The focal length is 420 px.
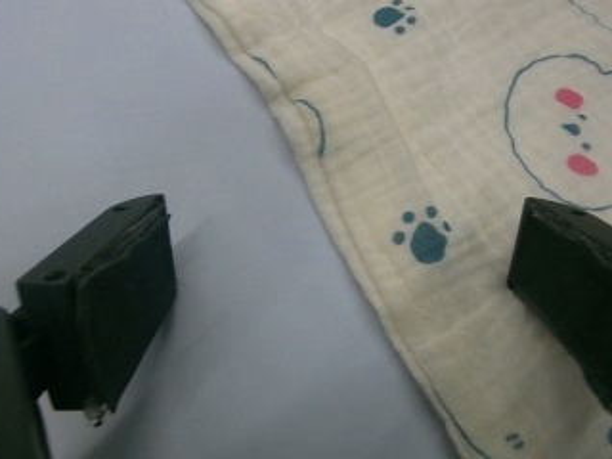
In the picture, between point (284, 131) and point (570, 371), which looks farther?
point (284, 131)

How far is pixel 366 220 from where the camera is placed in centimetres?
10.9

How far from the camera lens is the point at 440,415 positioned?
0.089m

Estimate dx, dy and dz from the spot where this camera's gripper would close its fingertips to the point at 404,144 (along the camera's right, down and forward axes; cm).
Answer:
(1.6, -2.7, 0.8)

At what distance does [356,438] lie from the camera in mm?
87

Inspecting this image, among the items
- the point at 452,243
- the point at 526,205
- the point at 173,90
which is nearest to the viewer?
the point at 526,205

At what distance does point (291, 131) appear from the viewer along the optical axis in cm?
12.1

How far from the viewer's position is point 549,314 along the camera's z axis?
0.081 metres

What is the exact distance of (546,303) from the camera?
0.081 m

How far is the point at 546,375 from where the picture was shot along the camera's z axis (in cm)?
9.3

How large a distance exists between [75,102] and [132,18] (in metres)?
0.038

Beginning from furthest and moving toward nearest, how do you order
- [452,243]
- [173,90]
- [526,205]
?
[173,90], [452,243], [526,205]

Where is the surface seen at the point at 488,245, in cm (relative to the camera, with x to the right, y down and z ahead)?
(4.7, 0.4, 10.6)

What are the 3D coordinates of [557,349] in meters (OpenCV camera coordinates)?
(0.059, 0.028, 0.095)

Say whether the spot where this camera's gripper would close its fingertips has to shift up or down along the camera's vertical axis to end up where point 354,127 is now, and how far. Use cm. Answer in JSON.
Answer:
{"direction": "up", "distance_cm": 3.2}

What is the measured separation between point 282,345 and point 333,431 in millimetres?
21

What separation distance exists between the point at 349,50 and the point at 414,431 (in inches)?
4.43

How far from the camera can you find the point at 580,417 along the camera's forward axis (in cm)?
8.9

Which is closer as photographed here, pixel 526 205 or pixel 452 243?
pixel 526 205

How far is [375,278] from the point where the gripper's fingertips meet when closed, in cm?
1.4

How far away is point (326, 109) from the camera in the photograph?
0.410 feet

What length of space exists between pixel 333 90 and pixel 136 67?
0.062m

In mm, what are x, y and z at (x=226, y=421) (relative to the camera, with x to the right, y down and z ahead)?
(-17, 41, 88)

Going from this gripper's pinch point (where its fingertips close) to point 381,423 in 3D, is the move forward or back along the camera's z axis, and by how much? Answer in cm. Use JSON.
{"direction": "back", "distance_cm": 2.2}

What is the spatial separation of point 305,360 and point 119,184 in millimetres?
68

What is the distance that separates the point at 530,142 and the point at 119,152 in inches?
4.69
